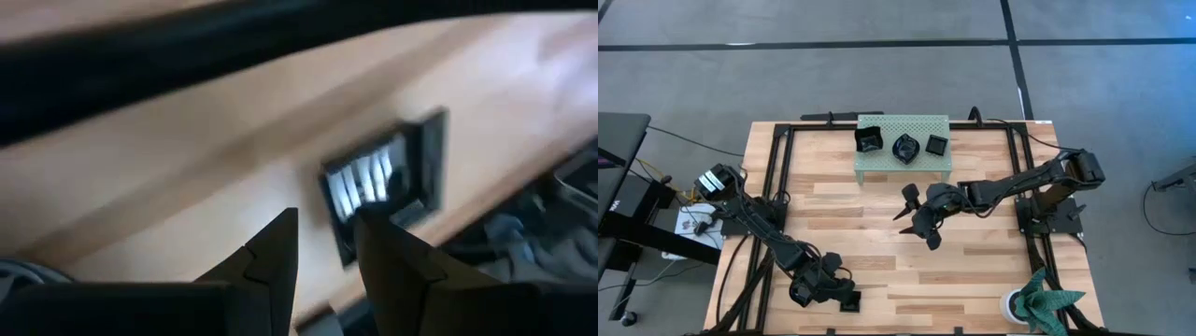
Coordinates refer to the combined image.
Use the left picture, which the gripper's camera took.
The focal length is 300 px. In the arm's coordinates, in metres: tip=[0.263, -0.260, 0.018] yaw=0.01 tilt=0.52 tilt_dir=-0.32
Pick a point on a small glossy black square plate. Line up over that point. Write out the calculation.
Small glossy black square plate: at (388, 177)
Where the gripper would land: (294, 188)
Offset right in the picture: about 0.045 m
Offset up in the picture: about -0.002 m
Picture right, in the arm's axes = (cos(yaw), sin(yaw)) = (cos(0.01), sin(0.01)) = (1.000, 0.010)
Picture up, in the arm's axes = (-sin(yaw), cos(yaw)) = (-0.010, 1.000)
Move = offset right * picture right + offset up * picture up = 0.045 * (1.000, 0.010) + (-0.002) * (-0.010, 1.000) = (0.045, -0.002) m
New position = tip + move = (0.263, -0.260) + (0.045, -0.002) = (0.308, -0.262) m
Length of the move = sqrt(0.045^2 + (-0.002)^2) = 0.045 m
Lined up before the move (within 0.02 m)? 0.045 >= 0.02, so no
